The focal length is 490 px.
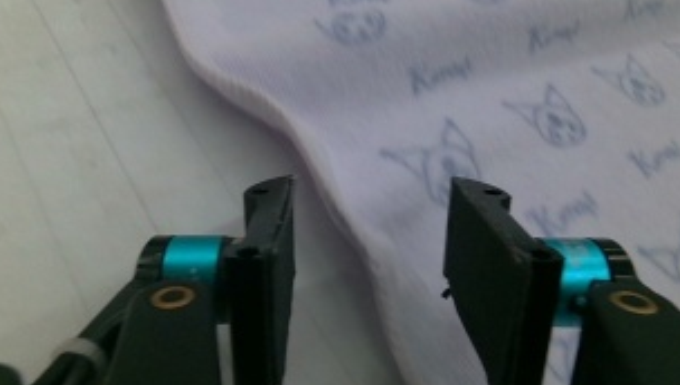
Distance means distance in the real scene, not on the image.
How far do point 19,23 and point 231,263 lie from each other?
116 millimetres

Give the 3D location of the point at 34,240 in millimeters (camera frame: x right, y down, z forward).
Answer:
(-66, 10, 102)

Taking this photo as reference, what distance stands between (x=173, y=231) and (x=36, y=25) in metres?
0.079

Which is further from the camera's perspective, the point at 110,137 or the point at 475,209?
the point at 110,137

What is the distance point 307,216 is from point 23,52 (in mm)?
94

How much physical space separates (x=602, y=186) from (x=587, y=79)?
0.184 ft

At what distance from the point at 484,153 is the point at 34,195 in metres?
0.121

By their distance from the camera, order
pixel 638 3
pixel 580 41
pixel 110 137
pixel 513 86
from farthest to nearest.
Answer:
pixel 638 3, pixel 580 41, pixel 513 86, pixel 110 137

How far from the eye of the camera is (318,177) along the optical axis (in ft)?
0.346

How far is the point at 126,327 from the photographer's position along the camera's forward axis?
61 mm

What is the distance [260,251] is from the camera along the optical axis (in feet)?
0.233

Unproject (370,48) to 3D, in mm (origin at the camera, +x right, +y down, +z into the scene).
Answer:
(10, -46, 156)

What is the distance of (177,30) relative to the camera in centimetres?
13.3

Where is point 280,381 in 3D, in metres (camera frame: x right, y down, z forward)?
(-0.010, 0.031, 0.078)

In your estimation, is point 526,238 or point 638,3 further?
point 638,3

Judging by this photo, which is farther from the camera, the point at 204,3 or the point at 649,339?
the point at 204,3

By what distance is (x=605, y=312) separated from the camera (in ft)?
0.222

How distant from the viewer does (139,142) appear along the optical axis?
12.3 centimetres

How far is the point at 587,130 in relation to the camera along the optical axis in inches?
6.91

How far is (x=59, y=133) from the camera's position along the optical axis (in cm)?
11.9

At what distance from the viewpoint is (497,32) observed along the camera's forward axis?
0.605ft

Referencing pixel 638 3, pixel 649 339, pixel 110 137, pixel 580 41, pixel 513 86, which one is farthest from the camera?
pixel 638 3

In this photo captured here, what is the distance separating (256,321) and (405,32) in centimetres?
12.5
